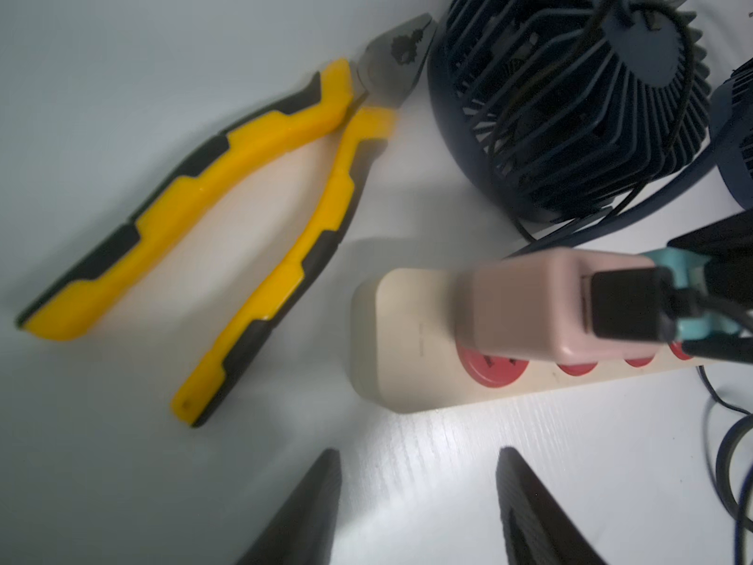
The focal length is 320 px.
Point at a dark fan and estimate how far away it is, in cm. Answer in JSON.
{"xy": [583, 118], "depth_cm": 11.6}
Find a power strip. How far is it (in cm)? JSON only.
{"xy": [410, 373], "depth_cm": 10.4}
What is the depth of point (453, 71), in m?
0.140
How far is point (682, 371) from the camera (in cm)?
22.6
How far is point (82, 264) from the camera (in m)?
0.083
